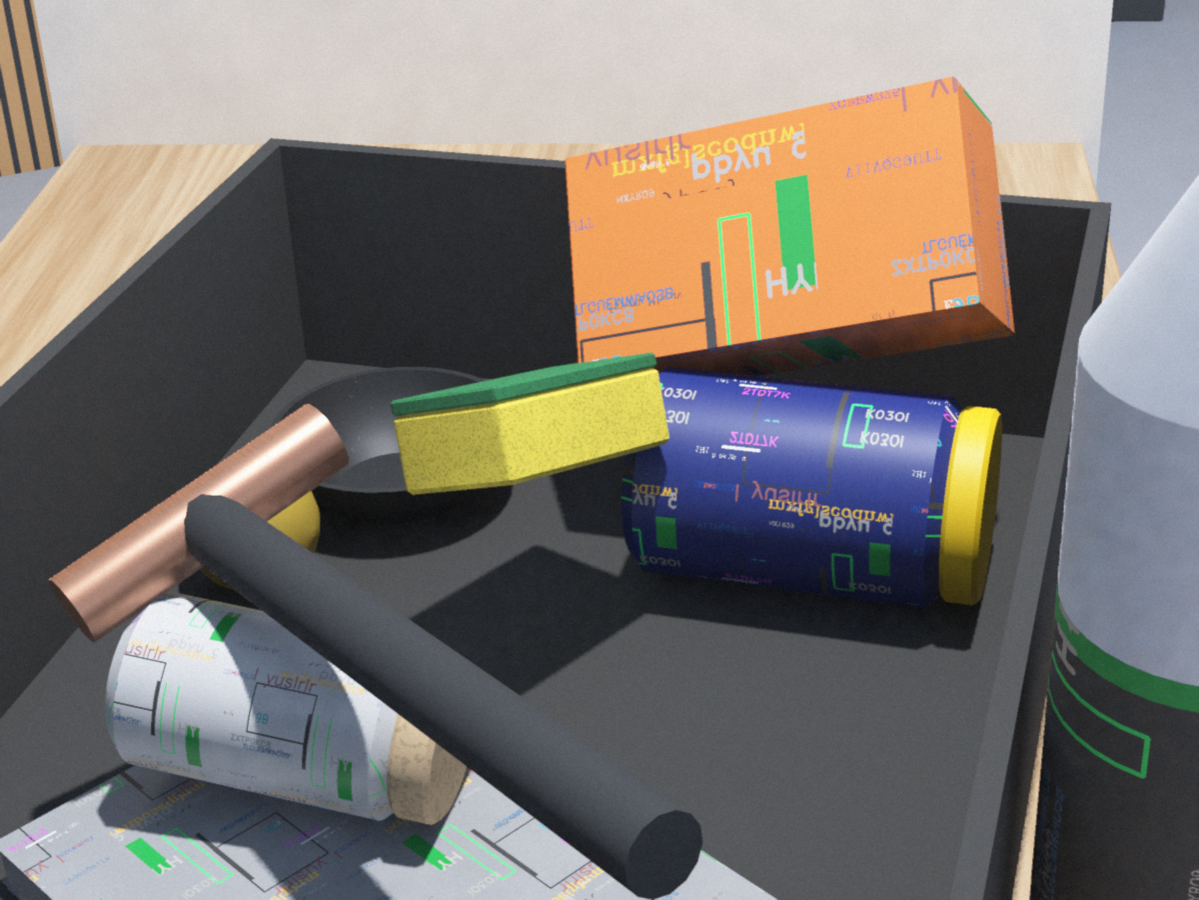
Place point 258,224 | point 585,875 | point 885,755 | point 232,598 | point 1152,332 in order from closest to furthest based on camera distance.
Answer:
point 1152,332, point 585,875, point 885,755, point 232,598, point 258,224

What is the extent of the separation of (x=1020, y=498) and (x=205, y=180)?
1.928 ft

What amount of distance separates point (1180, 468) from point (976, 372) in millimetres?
435

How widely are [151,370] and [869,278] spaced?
314 mm

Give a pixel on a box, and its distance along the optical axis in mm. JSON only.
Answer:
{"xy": [794, 237], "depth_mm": 834}

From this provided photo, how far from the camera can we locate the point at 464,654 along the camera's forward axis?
83.4 centimetres

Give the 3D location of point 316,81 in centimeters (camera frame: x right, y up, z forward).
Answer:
(-17.7, 23.1, 129.6)

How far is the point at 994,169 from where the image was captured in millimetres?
862

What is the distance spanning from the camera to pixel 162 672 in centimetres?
69.9

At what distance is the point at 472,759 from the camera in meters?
0.58

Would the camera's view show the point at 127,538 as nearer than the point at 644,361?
Yes

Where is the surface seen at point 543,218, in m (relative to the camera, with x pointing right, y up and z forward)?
(-0.027, 0.109, 0.979)

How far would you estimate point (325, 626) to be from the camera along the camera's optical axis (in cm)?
64.0

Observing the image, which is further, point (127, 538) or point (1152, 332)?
point (127, 538)

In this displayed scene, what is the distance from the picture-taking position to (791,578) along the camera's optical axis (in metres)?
0.83

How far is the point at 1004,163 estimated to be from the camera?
124.9cm

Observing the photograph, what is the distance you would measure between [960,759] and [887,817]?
44 mm

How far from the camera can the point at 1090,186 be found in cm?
121.5

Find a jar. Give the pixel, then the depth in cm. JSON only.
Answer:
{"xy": [266, 715], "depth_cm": 69.1}
